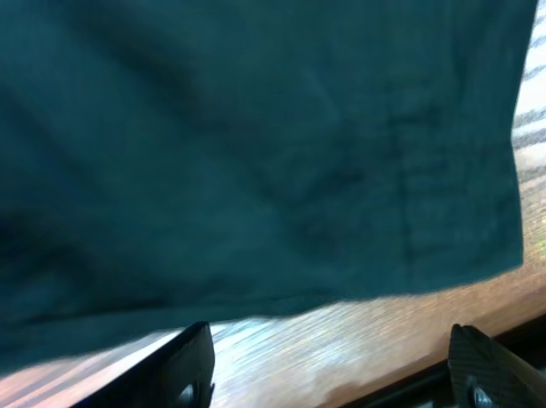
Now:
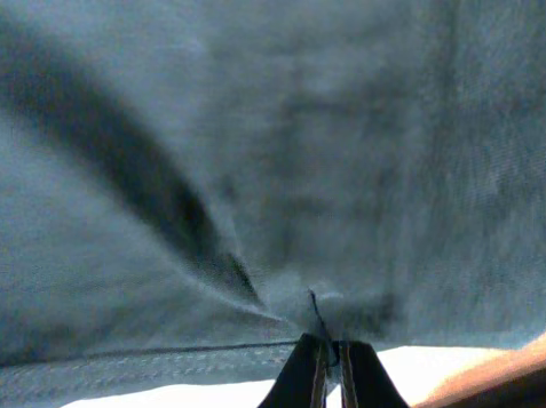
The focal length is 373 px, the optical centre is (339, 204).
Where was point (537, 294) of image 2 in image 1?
[509, 265]
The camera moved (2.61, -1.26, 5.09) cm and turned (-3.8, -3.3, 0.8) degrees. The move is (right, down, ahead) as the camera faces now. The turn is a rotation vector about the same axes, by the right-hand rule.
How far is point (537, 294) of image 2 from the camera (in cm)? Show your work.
Match in image 1: (509, 265)
Lens distortion: small
With the camera's turn undone = (509, 265) rotated by (3.8, 3.3, -0.8) degrees = (535, 239)
Disparity in y = 239 - 294 = -55 px
Pixels from centre = 239 - 204 = 35 px
Depth = (focal length * move down - pixels from centre * move ahead) / disparity = (373 * (-1.26) - 35 * 5.09) / (-55) = (-469.98 - 178.15) / (-55) = -648.13 / (-55) = 11.8 cm
